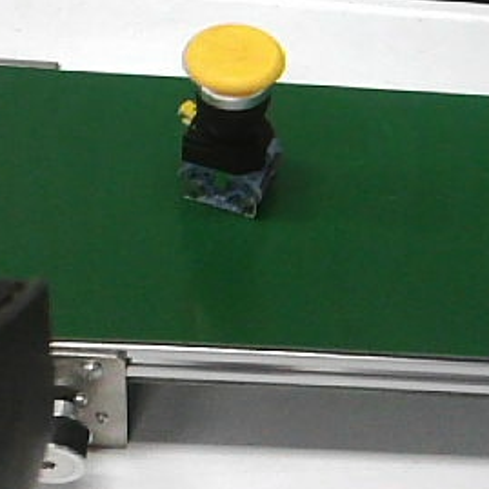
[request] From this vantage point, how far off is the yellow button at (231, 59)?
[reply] 32.5 centimetres
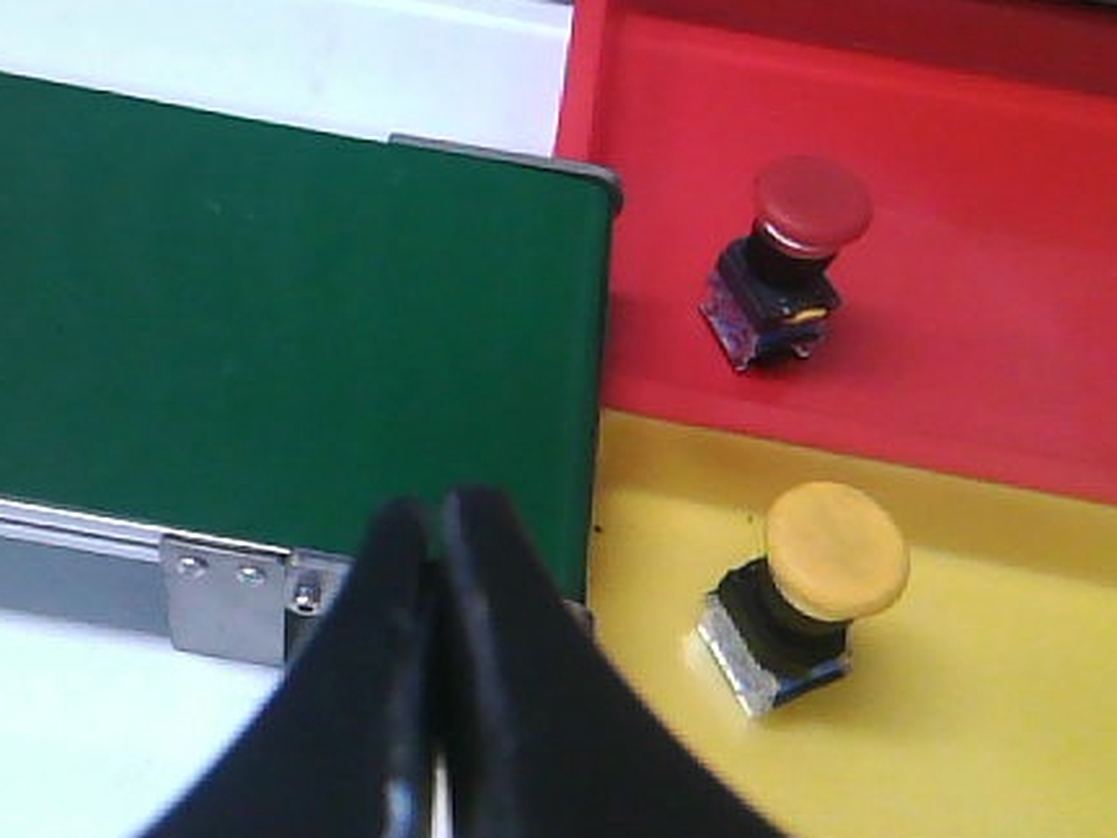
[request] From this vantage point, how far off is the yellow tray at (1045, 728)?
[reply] 38.7 centimetres
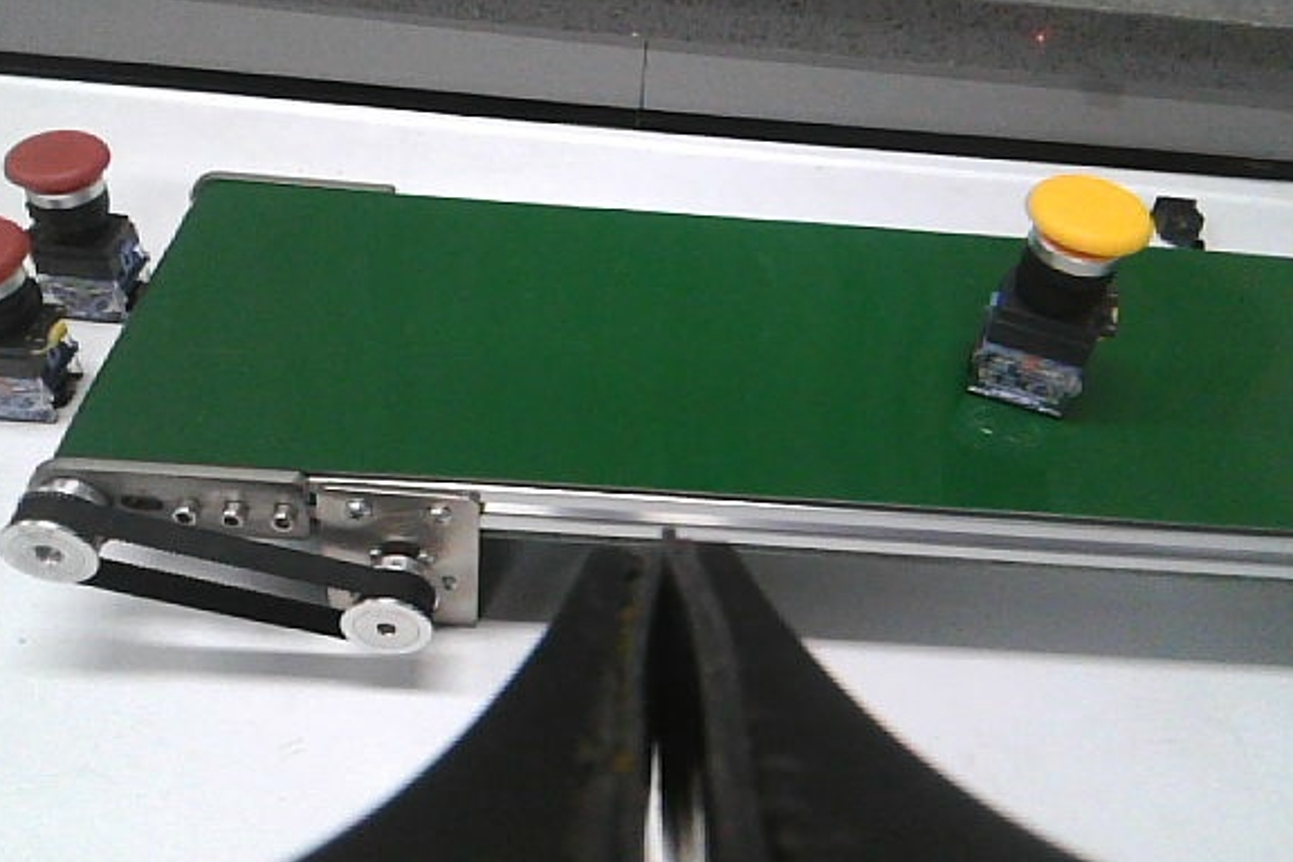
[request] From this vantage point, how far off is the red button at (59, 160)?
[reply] 43.1 centimetres
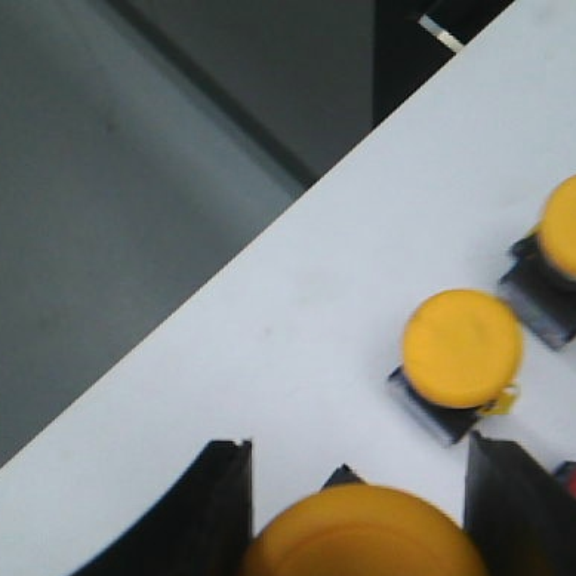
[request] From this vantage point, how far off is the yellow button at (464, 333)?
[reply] 22.4 centimetres
